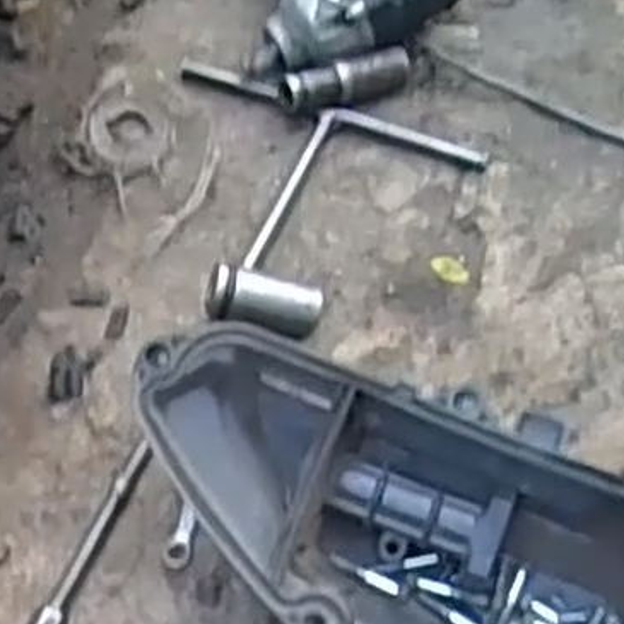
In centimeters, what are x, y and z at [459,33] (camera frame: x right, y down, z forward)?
(9.3, -17.6, 79.8)

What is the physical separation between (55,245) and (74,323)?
0.182 ft

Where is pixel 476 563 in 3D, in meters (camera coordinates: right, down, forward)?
(0.078, 0.119, 0.594)

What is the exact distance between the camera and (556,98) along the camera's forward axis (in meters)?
0.761

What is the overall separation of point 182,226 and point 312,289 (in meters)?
0.092

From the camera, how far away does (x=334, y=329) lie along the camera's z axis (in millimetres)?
692

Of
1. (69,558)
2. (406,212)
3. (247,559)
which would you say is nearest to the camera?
(247,559)

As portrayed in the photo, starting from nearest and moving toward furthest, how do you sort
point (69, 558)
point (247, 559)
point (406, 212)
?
1. point (247, 559)
2. point (69, 558)
3. point (406, 212)

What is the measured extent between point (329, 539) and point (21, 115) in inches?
12.64

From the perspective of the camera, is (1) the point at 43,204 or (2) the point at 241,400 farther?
(1) the point at 43,204

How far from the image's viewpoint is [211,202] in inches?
28.69

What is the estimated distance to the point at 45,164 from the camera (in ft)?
2.459

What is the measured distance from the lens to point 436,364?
2.236 ft

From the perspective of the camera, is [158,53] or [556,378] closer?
[556,378]

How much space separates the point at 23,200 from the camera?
740mm

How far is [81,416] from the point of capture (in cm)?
67.2

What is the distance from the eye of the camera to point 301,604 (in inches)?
22.53

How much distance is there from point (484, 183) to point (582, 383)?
0.133 metres

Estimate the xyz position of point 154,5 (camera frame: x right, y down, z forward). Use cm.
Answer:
(-9.9, -19.3, 80.3)

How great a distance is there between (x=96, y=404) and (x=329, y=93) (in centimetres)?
22.4

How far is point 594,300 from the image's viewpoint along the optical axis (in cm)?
70.0

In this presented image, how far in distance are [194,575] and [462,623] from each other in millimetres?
135

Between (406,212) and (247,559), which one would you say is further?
(406,212)
